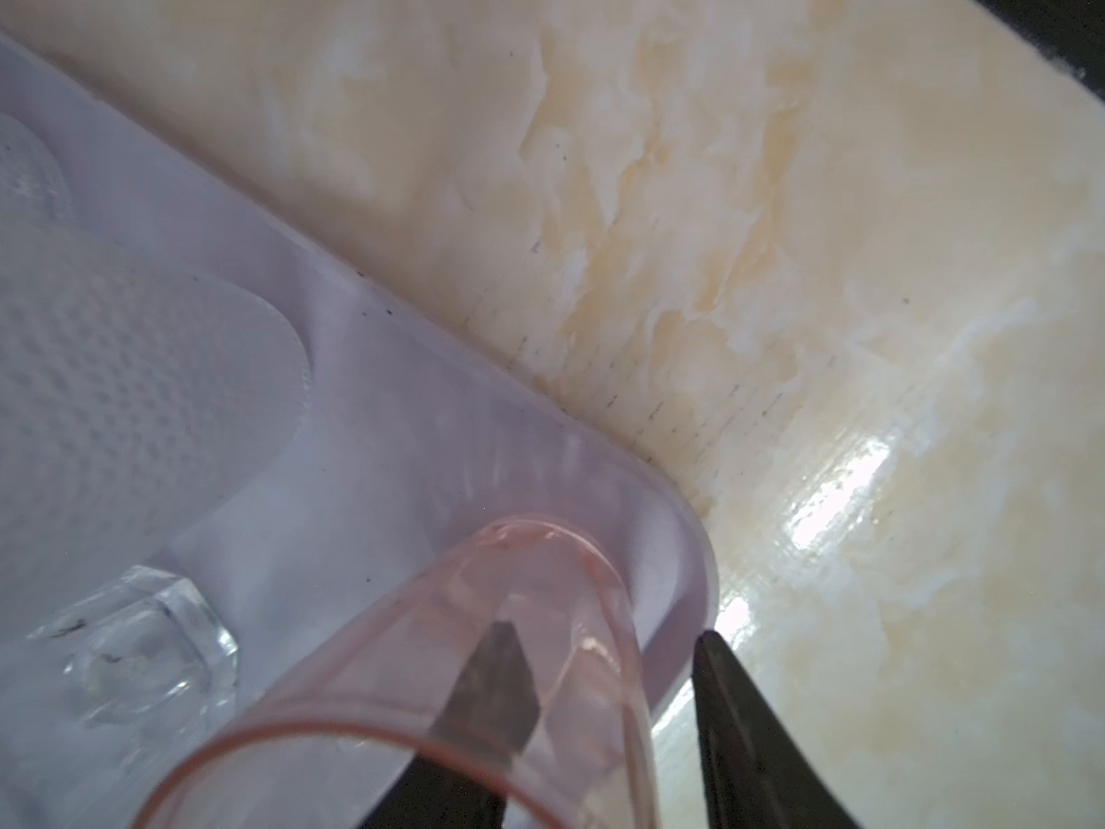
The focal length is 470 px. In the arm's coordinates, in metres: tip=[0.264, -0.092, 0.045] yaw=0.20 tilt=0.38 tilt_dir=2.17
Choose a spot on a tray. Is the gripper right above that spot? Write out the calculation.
Tray: at (402, 401)
Where the gripper would land: (617, 572)
Error right in the image: about -0.060 m
Error up in the image: about 0.044 m
Image right, in the arm's axes = (cos(yaw), sin(yaw)) = (cos(0.20), sin(0.20)) = (0.980, 0.199)
Image up, in the arm's axes = (-sin(yaw), cos(yaw)) = (-0.199, 0.980)
Move = error right * image right + error up * image up = -0.060 * (0.980, 0.199) + 0.044 * (-0.199, 0.980) = (-0.068, 0.031) m
New position = tip + move = (0.264, -0.092) + (-0.068, 0.031) = (0.196, -0.061) m
Length of the move = sqrt((-0.068)^2 + 0.031^2) = 0.075 m
Lined up (within 0.02 m)? 0.075 >= 0.02, so no
